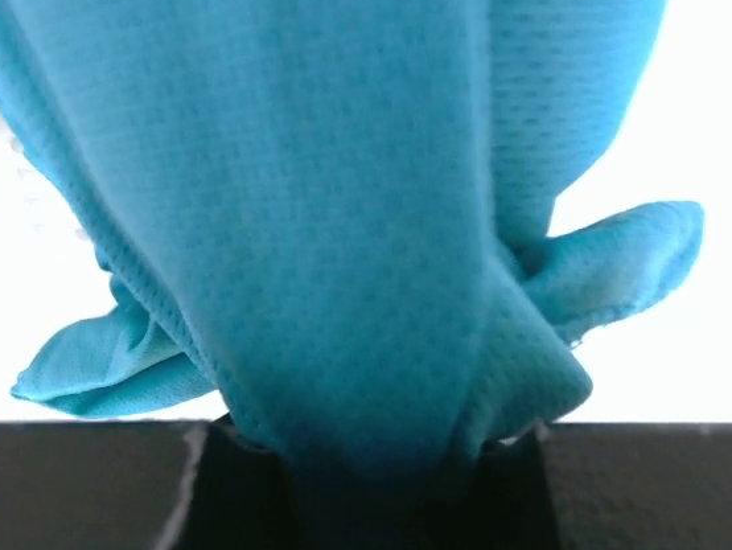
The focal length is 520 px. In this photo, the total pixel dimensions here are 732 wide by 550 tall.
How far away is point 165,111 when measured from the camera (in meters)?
0.061

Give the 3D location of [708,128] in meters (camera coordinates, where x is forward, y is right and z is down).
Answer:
(0.156, 0.108, -0.046)

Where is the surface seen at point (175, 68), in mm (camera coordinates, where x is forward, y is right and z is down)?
(59, -22, -24)

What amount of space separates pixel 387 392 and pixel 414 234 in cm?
2.1

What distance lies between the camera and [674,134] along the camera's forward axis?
0.518 feet

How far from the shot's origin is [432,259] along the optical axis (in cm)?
6.4

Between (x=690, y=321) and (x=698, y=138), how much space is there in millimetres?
73

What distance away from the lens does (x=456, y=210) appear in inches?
2.46

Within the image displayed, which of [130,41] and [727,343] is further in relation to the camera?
[727,343]

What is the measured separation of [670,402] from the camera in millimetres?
214

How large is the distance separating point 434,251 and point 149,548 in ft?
0.142

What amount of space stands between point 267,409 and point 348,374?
12 millimetres

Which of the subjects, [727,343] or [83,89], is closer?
[83,89]

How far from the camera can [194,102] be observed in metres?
0.060

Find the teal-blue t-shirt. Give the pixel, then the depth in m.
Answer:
(330, 187), 0.061 m

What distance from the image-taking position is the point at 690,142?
159 millimetres

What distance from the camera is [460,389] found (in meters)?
0.068
